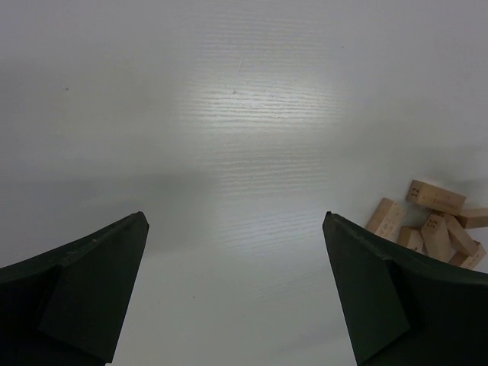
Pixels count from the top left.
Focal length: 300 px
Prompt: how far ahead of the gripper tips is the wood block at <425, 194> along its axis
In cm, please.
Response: 11.2 centimetres.

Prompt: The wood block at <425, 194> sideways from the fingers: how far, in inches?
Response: Right: 7.9 inches.

